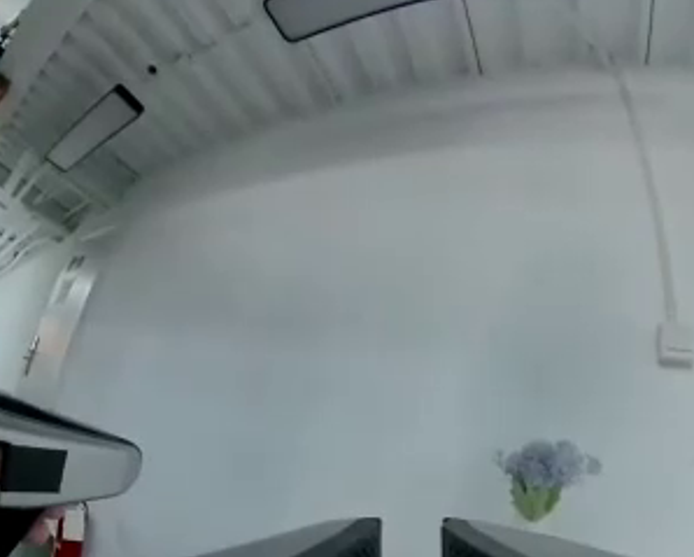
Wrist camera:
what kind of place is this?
It's an indoor room with white walls and a ribbed ceiling.
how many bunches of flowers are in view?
There is one bunch of flowers.
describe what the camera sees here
A tilted wide-angle view of a plain white wall with a bluish flower bouquet shape low on it, a corrugated ceiling with light panels above, and dark gripper tips along the bottom edge.
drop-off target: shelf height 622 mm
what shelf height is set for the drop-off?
The drop-off shelf height is 622 mm.
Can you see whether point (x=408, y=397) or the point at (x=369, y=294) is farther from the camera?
The point at (x=369, y=294)
